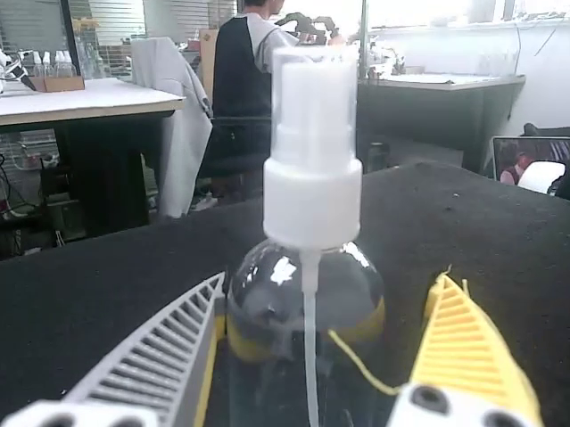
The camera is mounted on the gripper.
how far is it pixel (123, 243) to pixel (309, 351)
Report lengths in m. 0.261 metres.
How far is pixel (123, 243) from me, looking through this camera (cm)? 32.3 centimetres.
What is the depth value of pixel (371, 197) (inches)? 16.7 inches.
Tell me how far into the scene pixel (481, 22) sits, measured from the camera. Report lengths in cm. 220.2 centimetres.
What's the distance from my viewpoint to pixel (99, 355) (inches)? 8.3 inches.
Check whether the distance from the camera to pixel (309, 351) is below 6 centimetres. No.
